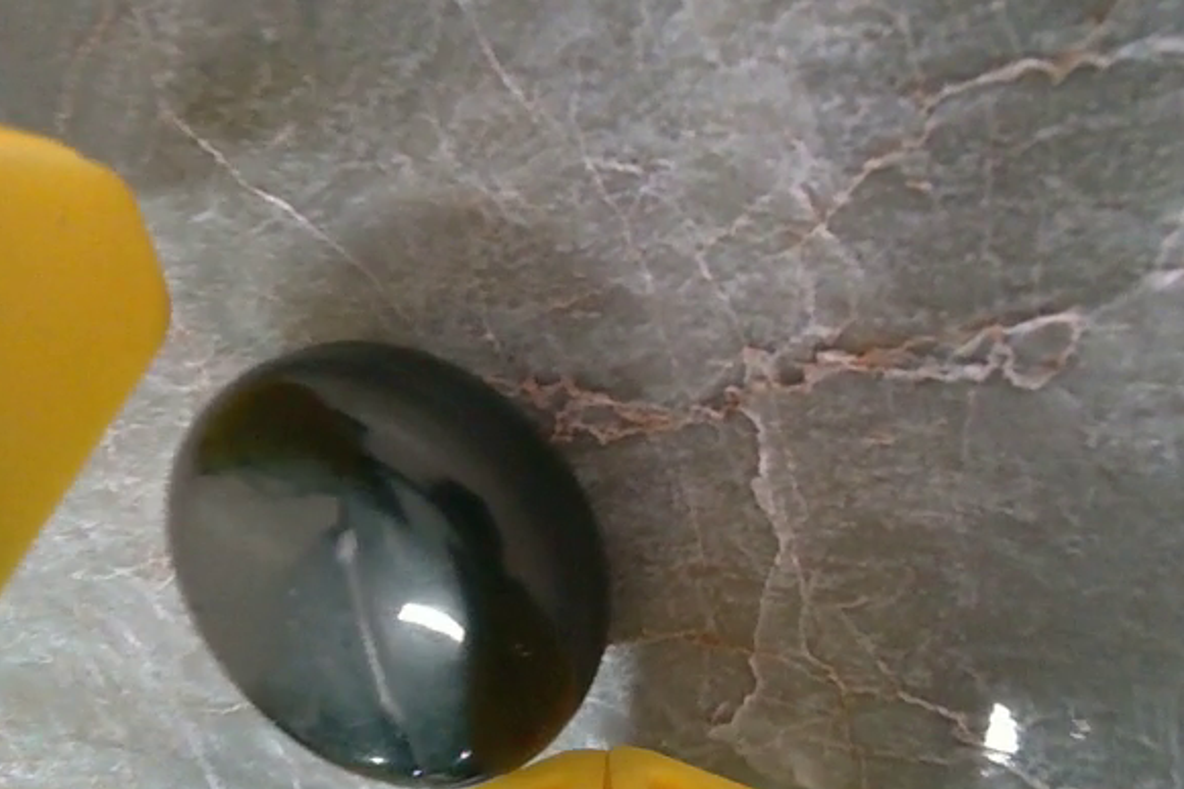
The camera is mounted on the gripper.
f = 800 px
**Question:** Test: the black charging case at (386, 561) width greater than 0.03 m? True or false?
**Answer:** True.

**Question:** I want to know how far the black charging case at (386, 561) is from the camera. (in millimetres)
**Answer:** The black charging case at (386, 561) sits 72 mm from the camera.

